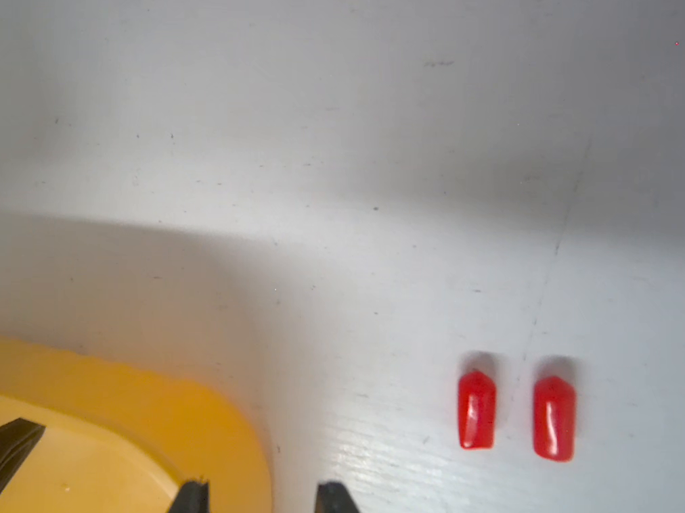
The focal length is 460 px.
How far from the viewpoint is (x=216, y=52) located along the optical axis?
0.168 meters

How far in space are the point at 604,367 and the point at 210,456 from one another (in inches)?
5.09

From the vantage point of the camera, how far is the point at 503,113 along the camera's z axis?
0.157 metres

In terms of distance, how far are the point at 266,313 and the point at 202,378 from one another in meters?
0.042

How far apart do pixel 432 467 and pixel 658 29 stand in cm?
14.6

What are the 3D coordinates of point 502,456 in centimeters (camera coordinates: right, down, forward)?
(5.2, 6.4, 17.3)

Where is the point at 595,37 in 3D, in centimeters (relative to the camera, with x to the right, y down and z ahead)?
(7.1, -6.0, 15.1)

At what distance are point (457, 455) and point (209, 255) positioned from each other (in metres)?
0.115

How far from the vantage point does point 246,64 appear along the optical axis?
167 millimetres

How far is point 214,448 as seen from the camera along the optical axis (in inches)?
6.19

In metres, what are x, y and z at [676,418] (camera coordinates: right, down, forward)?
(0.098, 0.046, 0.162)

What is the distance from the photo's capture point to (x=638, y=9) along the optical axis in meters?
0.148

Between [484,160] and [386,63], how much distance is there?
44 mm

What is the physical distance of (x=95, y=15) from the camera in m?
0.174

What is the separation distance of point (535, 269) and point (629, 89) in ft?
0.179

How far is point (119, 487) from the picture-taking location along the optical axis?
0.203 meters

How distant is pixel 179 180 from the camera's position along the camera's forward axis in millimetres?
178

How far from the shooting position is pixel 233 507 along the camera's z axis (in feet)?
0.484

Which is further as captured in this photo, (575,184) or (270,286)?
(270,286)

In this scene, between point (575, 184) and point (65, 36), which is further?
point (65, 36)
